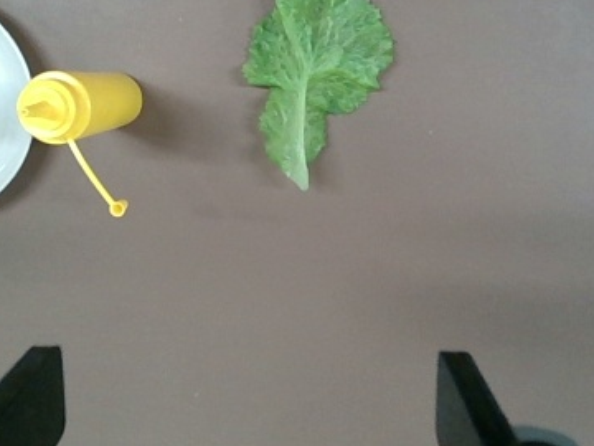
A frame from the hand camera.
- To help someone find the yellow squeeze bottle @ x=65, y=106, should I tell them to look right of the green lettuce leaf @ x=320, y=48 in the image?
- No.
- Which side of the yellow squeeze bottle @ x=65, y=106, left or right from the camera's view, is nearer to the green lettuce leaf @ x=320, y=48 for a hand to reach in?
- Right.
